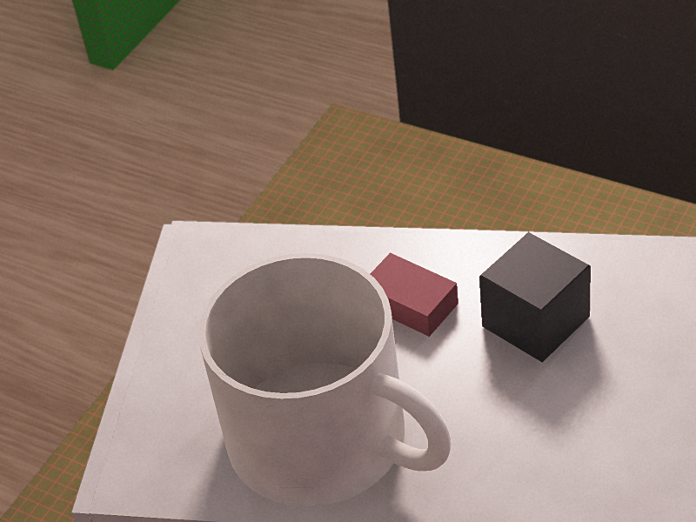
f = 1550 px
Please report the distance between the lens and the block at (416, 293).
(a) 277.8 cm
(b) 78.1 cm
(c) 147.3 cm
b
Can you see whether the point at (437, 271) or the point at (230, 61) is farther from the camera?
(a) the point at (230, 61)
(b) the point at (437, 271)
a
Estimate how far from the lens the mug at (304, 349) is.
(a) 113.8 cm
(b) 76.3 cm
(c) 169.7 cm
b
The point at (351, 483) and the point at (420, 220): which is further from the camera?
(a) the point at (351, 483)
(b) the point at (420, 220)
b
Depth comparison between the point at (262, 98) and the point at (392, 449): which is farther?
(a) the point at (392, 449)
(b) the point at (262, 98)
b
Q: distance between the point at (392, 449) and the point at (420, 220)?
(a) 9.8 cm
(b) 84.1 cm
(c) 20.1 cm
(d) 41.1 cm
b
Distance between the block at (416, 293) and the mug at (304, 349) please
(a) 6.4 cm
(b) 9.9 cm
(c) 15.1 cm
a
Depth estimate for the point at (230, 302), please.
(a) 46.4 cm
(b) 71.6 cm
b
